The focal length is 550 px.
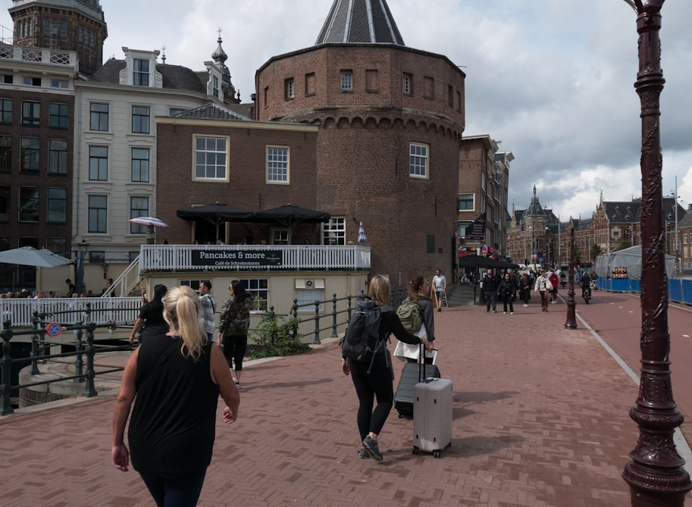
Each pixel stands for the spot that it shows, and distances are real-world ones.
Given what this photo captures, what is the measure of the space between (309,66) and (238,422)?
82.0 ft

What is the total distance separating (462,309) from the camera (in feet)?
81.1

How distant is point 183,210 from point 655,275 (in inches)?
894

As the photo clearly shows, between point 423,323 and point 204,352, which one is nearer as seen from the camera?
point 204,352

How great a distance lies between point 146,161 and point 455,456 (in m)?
35.6

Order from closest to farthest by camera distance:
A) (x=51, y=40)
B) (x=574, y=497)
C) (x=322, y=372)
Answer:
1. (x=574, y=497)
2. (x=322, y=372)
3. (x=51, y=40)

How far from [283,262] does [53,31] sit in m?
50.2

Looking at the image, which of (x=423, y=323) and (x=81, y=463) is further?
(x=423, y=323)

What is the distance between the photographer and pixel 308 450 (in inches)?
222

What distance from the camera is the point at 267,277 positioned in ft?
74.7

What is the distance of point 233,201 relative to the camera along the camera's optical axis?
2662 cm

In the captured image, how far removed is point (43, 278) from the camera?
34.2 metres

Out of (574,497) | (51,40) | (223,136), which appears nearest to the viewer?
(574,497)

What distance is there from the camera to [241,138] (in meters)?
26.7

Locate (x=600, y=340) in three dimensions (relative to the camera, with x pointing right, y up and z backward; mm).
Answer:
(6774, -2318, -14591)

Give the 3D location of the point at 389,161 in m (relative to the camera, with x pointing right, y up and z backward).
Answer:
(2.24, 4.67, -27.97)

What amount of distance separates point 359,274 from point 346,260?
100cm

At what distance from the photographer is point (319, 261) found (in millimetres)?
23235

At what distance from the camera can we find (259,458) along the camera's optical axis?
543cm

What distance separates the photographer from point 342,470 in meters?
5.09

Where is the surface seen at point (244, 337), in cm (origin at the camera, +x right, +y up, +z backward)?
(-158, -131, -853)

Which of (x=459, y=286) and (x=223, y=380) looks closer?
(x=223, y=380)

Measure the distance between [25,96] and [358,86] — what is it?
23.3 metres
